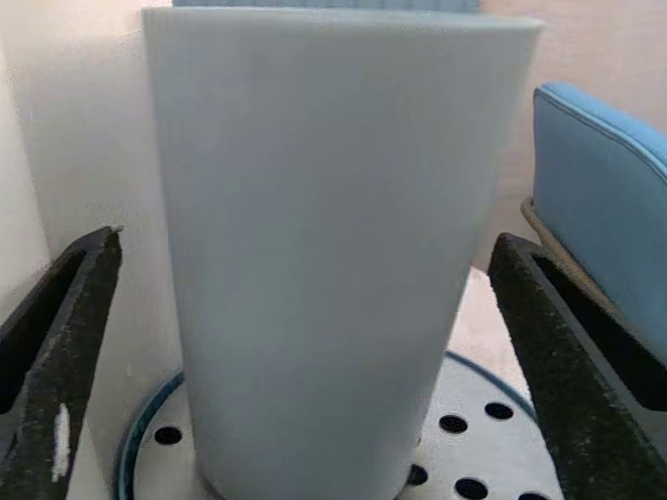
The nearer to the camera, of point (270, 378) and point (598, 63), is point (270, 378).
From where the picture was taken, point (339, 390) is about 12.7 centimeters away.
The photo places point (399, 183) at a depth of 10.8 centimeters.
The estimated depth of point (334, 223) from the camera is 10.8 centimeters.
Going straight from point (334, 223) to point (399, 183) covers 1.4 centimeters.
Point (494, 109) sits 11.0 centimeters from the camera.
